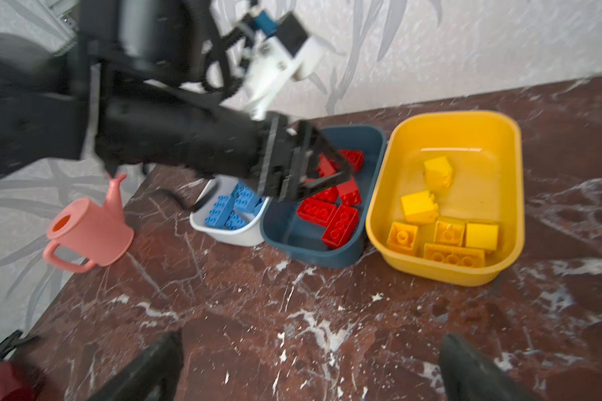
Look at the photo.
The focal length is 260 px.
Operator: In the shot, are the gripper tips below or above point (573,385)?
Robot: Above.
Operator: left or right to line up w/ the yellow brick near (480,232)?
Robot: right
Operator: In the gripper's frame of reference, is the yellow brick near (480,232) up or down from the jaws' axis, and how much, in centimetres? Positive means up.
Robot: -9.5
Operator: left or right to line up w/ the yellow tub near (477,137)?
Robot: right
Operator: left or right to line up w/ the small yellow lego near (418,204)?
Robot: right
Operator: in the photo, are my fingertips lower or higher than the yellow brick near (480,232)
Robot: Lower.
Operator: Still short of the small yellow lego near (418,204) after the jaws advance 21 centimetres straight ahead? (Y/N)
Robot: Y.
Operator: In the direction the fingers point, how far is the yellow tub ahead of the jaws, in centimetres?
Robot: 34.2
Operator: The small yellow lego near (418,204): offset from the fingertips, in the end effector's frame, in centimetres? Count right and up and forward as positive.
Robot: [15.3, -8.8, 26.1]
